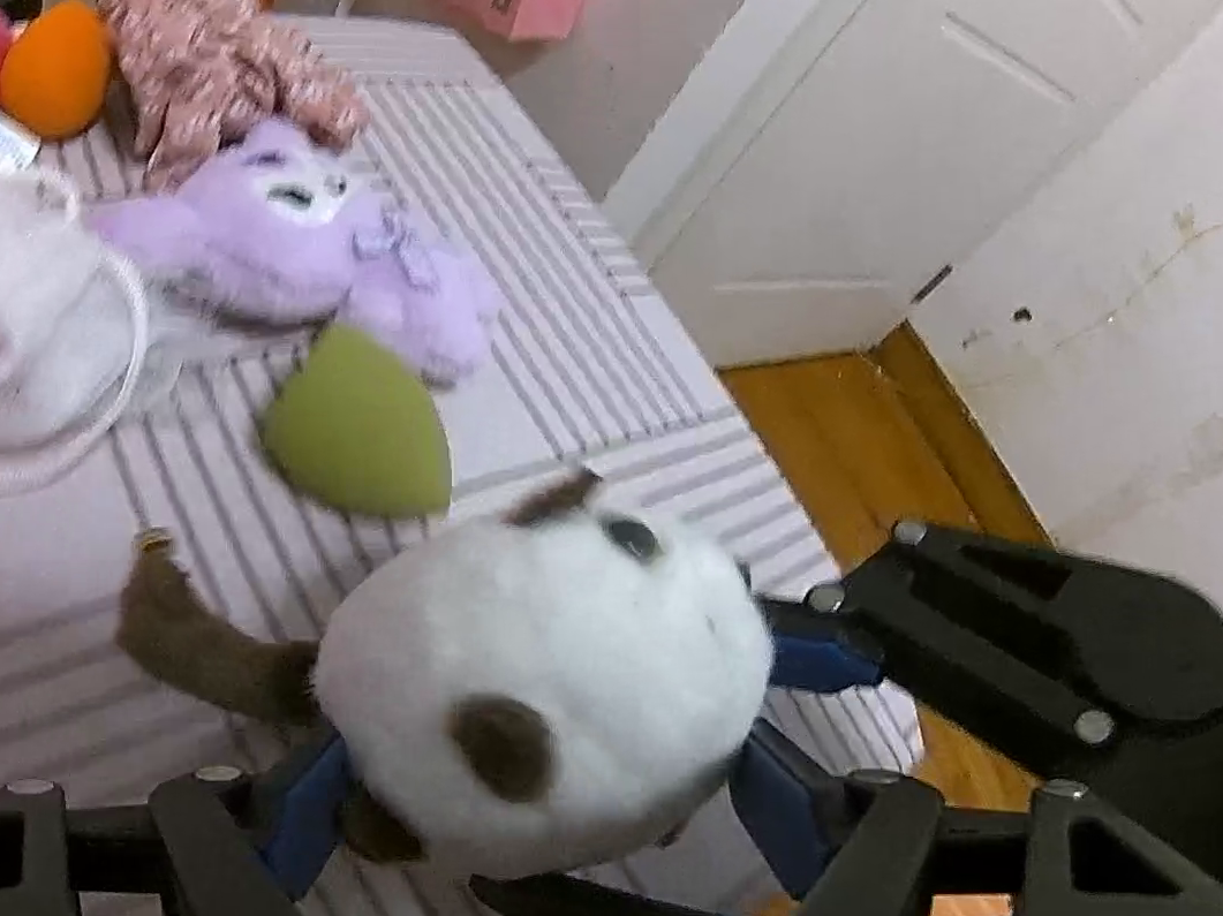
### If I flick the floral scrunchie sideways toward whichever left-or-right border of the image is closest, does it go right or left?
left

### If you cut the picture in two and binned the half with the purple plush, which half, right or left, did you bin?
left

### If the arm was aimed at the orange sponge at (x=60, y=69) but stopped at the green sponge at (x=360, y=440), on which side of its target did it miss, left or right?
right

